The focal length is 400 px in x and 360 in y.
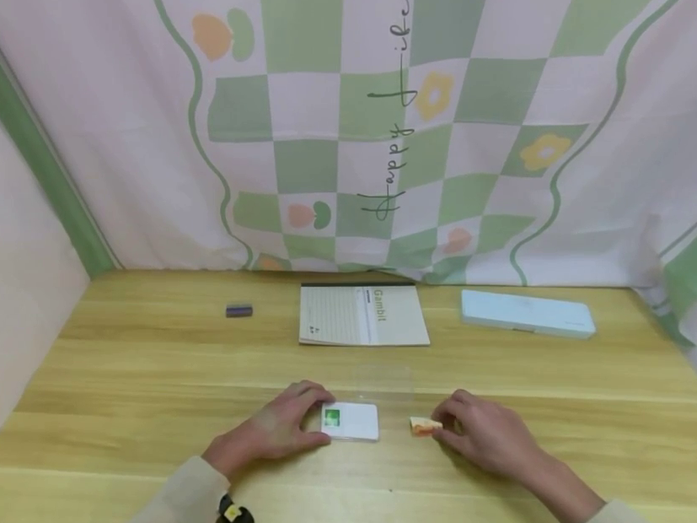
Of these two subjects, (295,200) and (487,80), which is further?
(295,200)

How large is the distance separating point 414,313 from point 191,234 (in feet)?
1.365

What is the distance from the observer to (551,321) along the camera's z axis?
69.8cm

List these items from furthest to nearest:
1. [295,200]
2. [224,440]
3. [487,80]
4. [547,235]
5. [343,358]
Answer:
[547,235] > [343,358] > [295,200] > [487,80] > [224,440]

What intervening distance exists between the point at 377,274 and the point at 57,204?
0.572 m

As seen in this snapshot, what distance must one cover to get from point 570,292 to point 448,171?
0.355 meters

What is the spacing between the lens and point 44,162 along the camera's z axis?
1.808 ft

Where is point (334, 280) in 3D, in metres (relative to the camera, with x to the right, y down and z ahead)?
(-0.028, 0.040, 0.768)

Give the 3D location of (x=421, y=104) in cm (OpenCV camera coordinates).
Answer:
(8.6, -21.2, 50.9)

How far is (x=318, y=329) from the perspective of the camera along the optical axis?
67.2 cm

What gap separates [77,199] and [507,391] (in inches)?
29.35

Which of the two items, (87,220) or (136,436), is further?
(87,220)

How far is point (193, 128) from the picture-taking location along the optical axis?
19.75 inches

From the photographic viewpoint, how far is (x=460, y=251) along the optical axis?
0.719 m

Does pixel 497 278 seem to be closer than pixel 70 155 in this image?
No

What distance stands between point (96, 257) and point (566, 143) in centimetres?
79.8

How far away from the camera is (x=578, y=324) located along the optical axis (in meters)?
0.695

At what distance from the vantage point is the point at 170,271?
0.775 metres

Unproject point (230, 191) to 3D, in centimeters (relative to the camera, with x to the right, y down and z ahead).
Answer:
(-17.6, -11.7, 58.2)

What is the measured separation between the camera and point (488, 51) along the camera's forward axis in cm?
49.7

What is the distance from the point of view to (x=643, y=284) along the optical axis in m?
0.779

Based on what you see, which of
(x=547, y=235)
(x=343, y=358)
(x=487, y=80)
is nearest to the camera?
(x=487, y=80)

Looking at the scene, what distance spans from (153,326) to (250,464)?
0.310m
